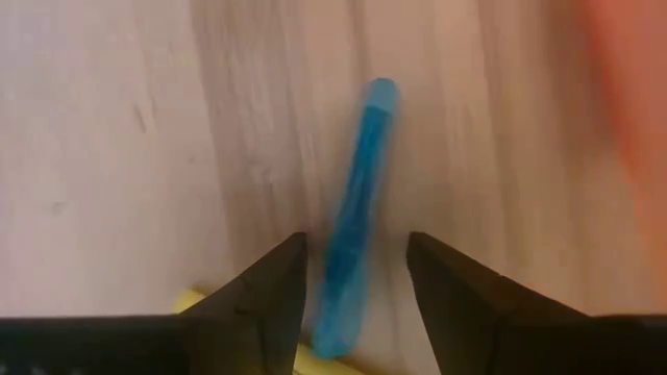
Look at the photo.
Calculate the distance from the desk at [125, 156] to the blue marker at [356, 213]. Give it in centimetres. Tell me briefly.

Just about 7.8 centimetres.

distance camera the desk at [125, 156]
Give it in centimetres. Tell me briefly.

Estimated at 11.0 centimetres.

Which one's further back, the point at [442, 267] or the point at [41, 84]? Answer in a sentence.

The point at [41, 84] is further away.

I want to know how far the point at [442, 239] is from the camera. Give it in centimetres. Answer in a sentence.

I'd estimate 10.8 centimetres.

